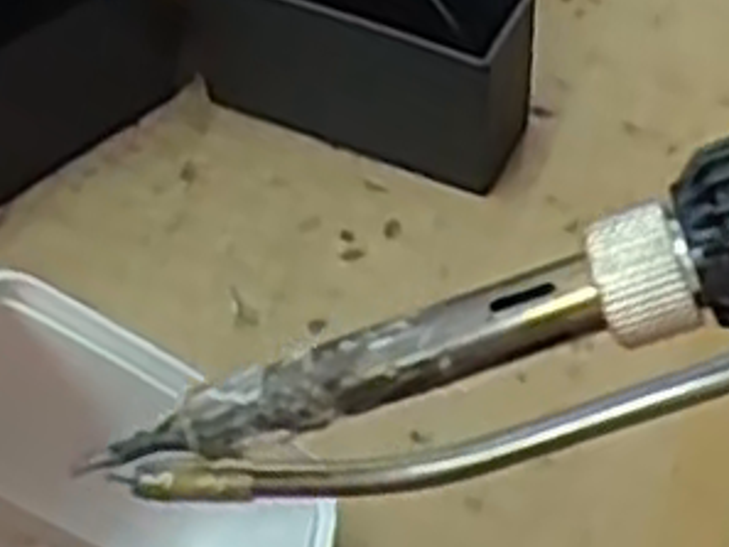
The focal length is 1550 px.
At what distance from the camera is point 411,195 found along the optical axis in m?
0.232

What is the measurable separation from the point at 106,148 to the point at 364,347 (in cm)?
10.2

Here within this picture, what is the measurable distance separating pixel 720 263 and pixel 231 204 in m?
0.111

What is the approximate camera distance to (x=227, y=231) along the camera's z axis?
0.231m

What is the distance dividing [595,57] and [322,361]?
111mm

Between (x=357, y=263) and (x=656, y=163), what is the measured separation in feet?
0.160

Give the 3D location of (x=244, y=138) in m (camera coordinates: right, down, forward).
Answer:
(-0.019, -0.021, 0.241)

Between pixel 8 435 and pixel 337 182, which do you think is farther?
pixel 337 182

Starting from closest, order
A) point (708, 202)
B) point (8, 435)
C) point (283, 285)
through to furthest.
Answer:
1. point (708, 202)
2. point (8, 435)
3. point (283, 285)

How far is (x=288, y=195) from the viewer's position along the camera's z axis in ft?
0.769

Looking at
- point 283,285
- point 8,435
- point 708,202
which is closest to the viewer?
point 708,202

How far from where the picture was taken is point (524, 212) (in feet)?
0.750

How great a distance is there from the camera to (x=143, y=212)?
234mm

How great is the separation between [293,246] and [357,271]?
0.035 ft

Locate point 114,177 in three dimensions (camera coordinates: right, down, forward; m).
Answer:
(-0.038, -0.015, 0.239)

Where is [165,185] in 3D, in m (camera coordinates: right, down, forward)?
(-0.030, -0.013, 0.237)

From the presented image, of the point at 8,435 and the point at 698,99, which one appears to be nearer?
the point at 8,435

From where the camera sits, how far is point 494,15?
0.221 metres

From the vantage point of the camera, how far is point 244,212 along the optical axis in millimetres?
233

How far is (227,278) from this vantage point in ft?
0.740

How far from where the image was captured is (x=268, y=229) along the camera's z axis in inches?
9.09

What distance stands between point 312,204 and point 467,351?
0.289 ft
